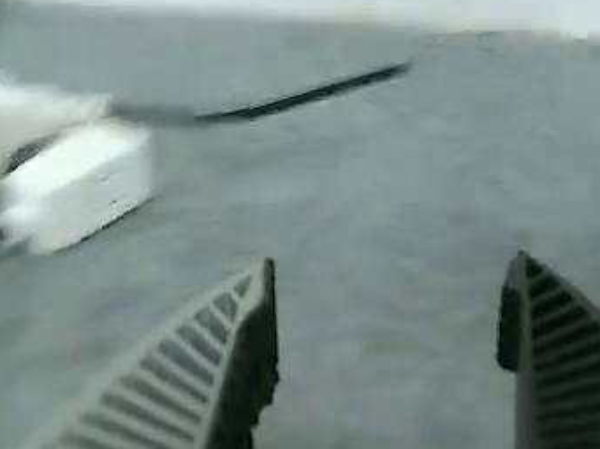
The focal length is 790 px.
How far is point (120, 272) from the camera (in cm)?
28.0
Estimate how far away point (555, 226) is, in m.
0.361
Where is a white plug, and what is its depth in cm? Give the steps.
Location: (90, 178)
Edge pixels: (2, 229), (148, 143)
Apparent size = sqrt((148 - 2)^2 + (229 - 143)^2) = 169 px
True size: about 5.9 cm
Depth = focal length * true size / apparent size = 790 * 5.9 / 169 = 27.6 cm
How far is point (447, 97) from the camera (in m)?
0.438
